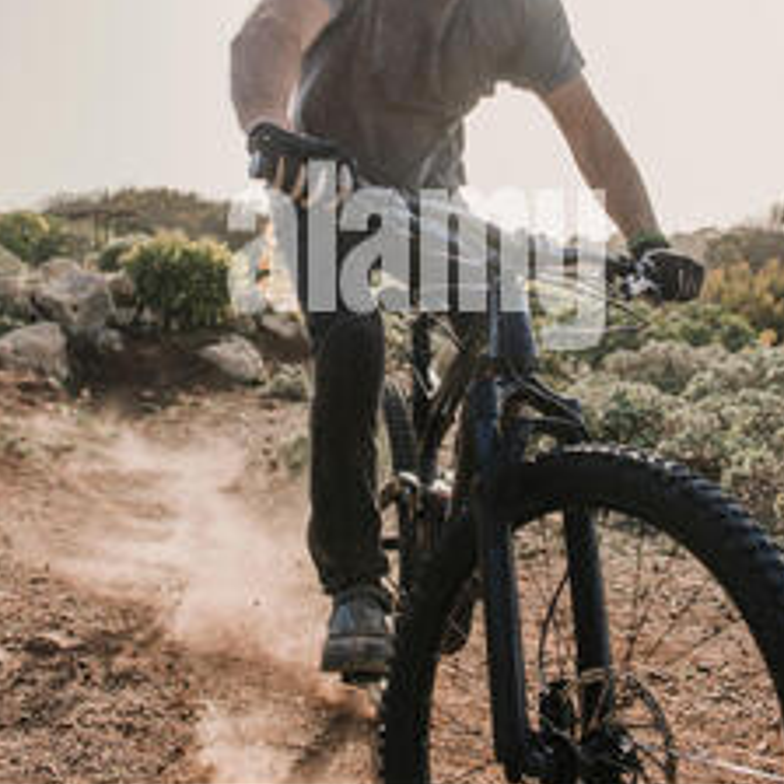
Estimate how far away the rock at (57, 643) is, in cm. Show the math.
Endpoints: (24, 645), (82, 645)
Physical span ≈ 22.4 cm
Span in the image = 82 - 24 = 58 px
Focal length ≈ 1040 px
Distance from the camera = focal length · physical span / span in the image = 1040 · 22.4 / 58 = 401.7 cm
